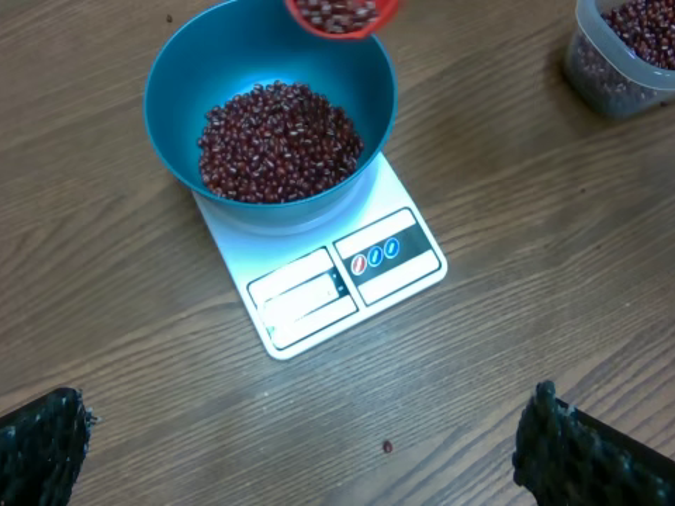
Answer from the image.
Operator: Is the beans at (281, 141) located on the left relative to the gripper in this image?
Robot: Yes.
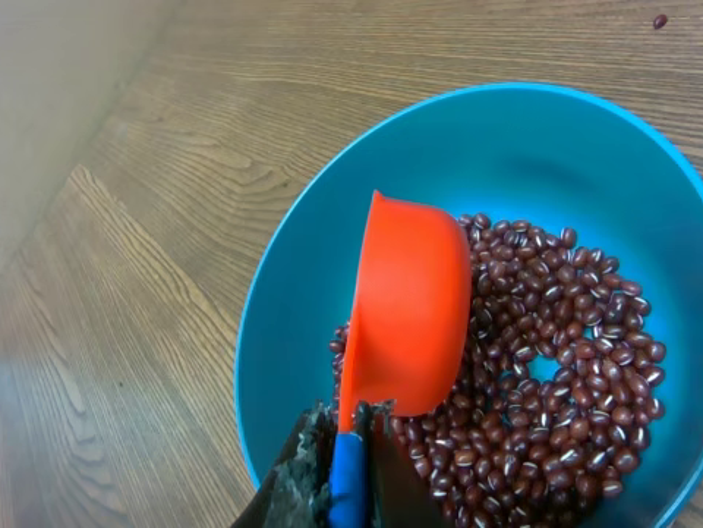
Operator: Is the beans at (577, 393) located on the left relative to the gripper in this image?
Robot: No.
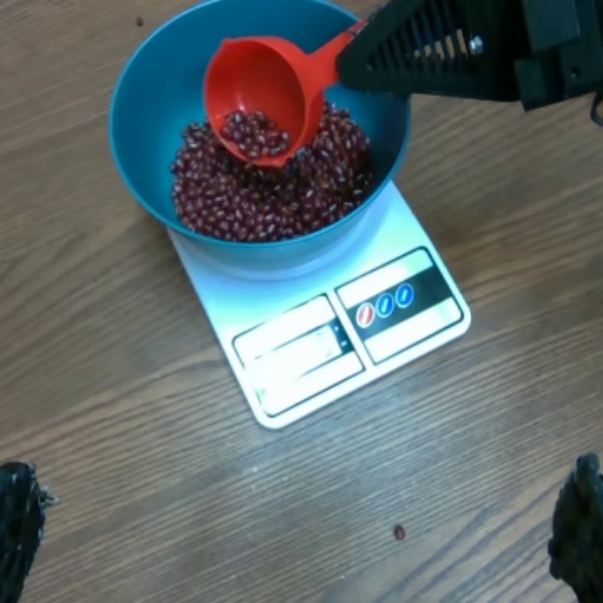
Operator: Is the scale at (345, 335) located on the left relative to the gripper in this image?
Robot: No.
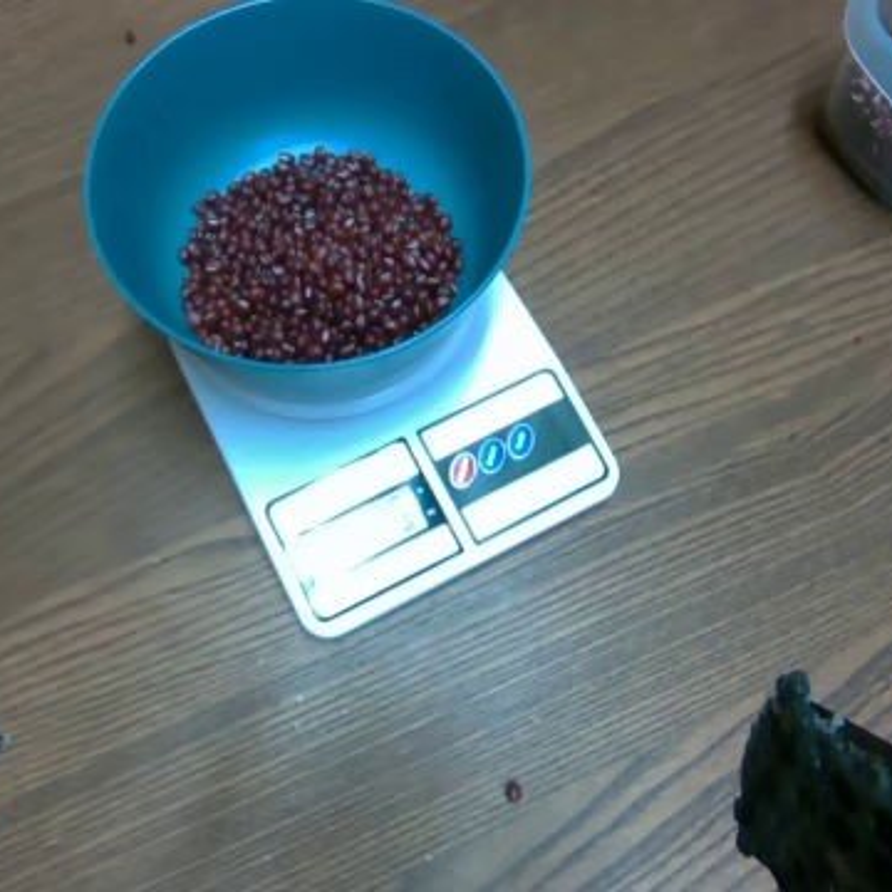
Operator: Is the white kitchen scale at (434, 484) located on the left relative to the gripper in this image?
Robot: No.
